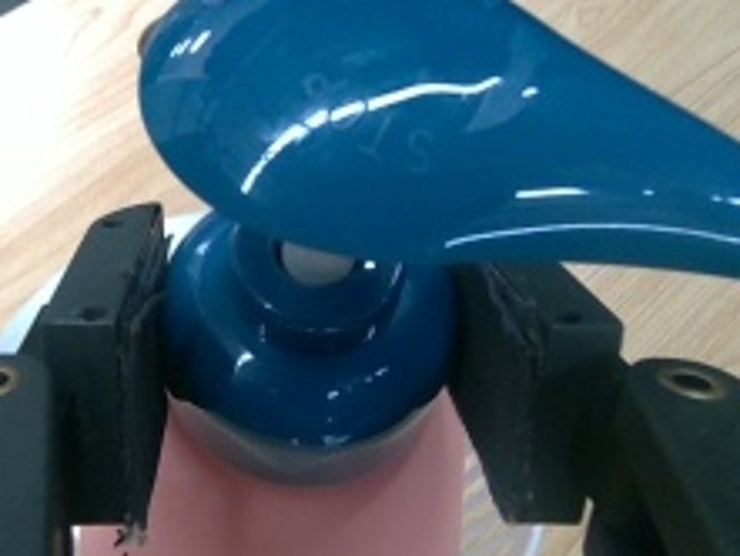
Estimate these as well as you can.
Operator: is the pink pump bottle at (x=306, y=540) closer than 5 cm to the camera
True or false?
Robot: false
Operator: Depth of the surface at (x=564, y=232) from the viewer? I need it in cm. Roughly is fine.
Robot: 6 cm
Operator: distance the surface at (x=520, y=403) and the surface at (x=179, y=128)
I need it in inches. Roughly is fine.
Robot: 2 in
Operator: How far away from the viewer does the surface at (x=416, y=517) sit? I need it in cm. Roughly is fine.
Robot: 11 cm
